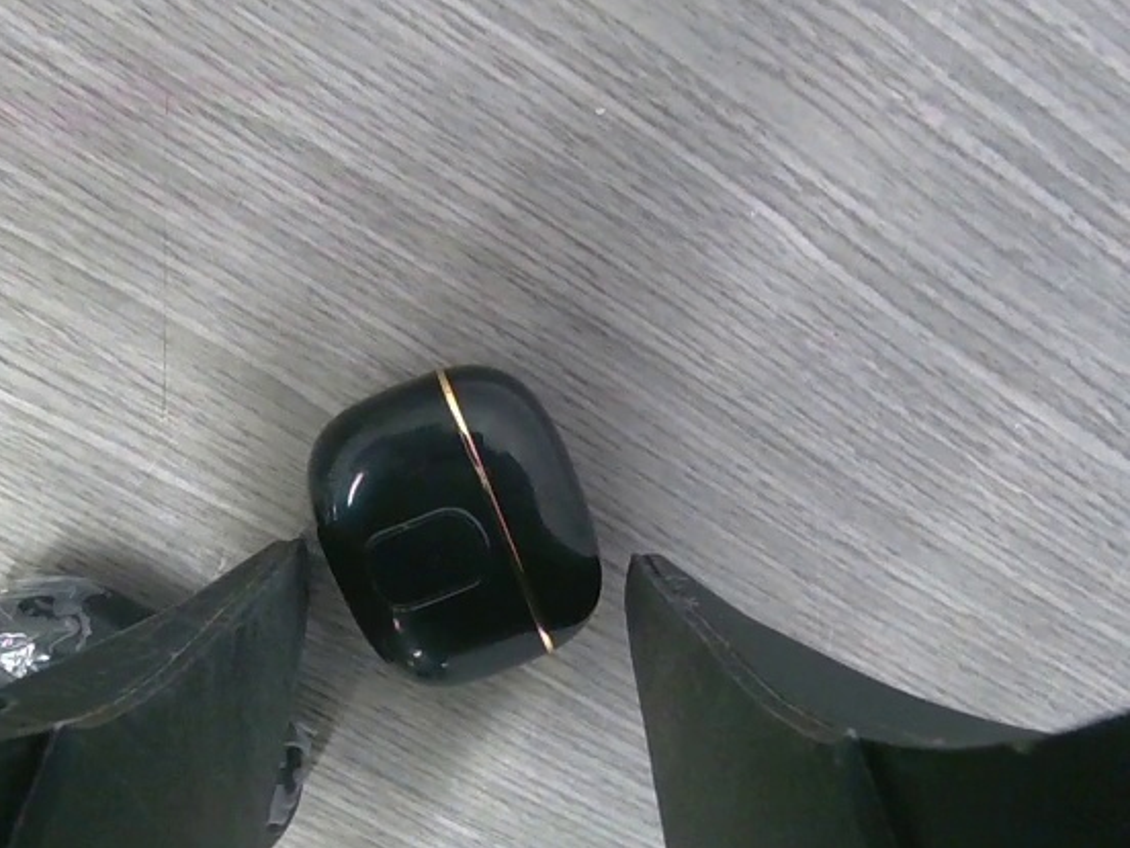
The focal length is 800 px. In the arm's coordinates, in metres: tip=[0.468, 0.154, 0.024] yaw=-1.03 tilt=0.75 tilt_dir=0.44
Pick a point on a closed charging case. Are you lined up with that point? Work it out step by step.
Closed charging case: at (457, 521)
Going straight down, the gripper lands at: (463, 571)
Offset right in the image: about -0.003 m
Offset up in the image: about 0.013 m
Image right, in the arm's axes = (cos(yaw), sin(yaw)) = (cos(-1.03), sin(-1.03)) = (0.515, -0.857)
Image up, in the arm's axes = (-sin(yaw), cos(yaw)) = (0.857, 0.515)
Move = offset right * image right + offset up * image up = -0.003 * (0.515, -0.857) + 0.013 * (0.857, 0.515) = (0.010, 0.009) m
Goal = tip + move = (0.468, 0.154) + (0.010, 0.009) = (0.478, 0.163) m
Length of the move = sqrt(0.010^2 + 0.009^2) = 0.013 m
Lined up (within 0.02 m)? 0.013 < 0.02, so yes
